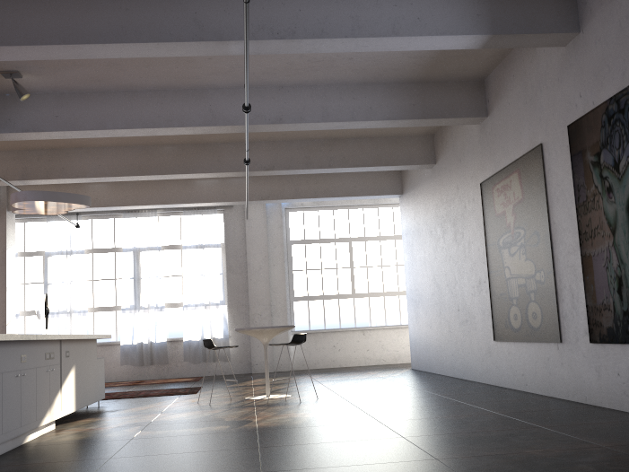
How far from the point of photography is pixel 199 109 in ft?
32.7

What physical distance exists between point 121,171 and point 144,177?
38 centimetres

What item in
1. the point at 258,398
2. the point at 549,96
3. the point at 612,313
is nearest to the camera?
the point at 612,313

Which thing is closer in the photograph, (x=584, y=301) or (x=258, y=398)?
(x=584, y=301)

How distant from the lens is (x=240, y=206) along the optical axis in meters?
18.4

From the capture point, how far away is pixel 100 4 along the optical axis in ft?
23.1

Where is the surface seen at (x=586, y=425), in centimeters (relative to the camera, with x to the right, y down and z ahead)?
(210, 146, 616)

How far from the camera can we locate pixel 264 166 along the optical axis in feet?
42.3

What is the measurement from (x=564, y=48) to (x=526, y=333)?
3323 millimetres

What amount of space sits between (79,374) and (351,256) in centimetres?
1017

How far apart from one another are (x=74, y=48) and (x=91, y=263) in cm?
1163

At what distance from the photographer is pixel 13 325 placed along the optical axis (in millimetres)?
15338

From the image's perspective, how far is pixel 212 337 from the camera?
17867 millimetres

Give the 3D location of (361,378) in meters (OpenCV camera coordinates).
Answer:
(0.81, 2.46, 13.81)

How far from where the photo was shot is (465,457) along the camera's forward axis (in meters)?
5.06

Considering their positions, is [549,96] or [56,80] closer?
[549,96]

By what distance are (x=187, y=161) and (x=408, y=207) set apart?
187 inches

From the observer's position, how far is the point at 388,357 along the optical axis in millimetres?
18442

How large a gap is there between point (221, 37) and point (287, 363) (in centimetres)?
1193

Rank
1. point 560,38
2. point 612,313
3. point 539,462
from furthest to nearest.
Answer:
point 560,38 > point 612,313 > point 539,462

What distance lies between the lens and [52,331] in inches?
692

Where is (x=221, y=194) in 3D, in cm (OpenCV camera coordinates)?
(-184, -83, 1566)

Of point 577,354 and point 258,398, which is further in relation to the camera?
point 258,398
